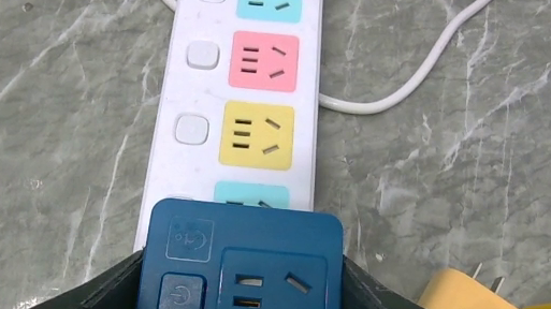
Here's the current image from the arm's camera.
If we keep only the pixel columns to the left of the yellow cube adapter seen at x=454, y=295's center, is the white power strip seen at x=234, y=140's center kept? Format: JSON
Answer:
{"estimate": "yes"}
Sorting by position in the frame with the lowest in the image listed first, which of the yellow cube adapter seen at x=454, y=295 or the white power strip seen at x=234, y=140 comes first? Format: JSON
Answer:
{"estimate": "the yellow cube adapter"}
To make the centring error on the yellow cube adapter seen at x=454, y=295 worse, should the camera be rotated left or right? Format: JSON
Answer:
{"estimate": "left"}
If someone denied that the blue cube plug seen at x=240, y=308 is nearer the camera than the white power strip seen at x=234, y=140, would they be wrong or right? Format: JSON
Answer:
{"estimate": "wrong"}
